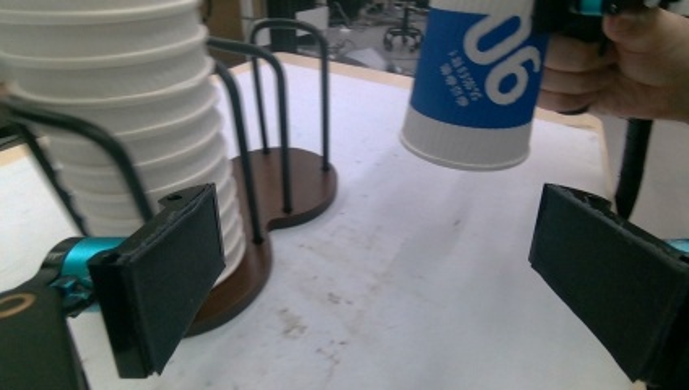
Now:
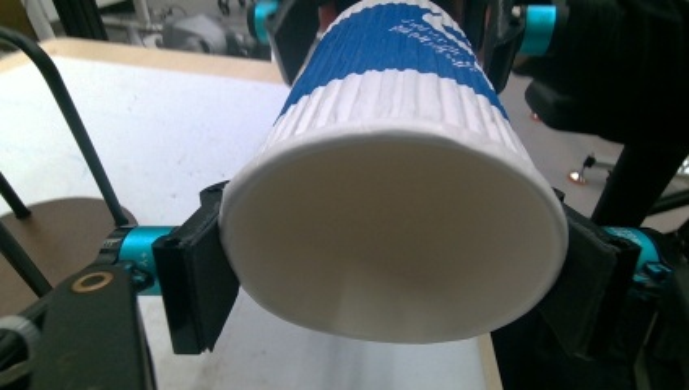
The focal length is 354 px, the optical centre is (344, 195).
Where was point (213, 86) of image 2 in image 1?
[390, 94]
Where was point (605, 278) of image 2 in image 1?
on the gripper
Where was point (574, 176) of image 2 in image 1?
out of view
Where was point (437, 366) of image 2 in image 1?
[572, 332]
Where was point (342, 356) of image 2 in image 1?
[482, 298]
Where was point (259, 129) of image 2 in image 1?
hidden
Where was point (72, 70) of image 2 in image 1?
[290, 72]
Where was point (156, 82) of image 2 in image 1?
[347, 85]
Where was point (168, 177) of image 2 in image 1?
[353, 150]
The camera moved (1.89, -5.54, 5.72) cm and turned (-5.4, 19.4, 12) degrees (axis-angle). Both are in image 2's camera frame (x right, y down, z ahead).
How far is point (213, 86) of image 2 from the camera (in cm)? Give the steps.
In image 1: (390, 94)
Lens distortion: small
Corrected for the turn = (390, 94) rotated by (5.4, -19.4, -12) degrees = (242, 59)
Shift in x = 242 - 213 = 29 px
Pixels from centre = 242 - 344 = -102 px
Depth = (focal length * move right - pixels from centre * move ahead) / shift = (354 * 1.89 - (-102) * 5.72) / 29 = (669.06 - (-583.44)) / 29 = 1252.5 / 29 = 43.2 cm
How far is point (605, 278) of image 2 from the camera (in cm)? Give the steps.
In image 1: it moves with the camera, so can't triangulate
Estimated depth ~ 6.5 cm
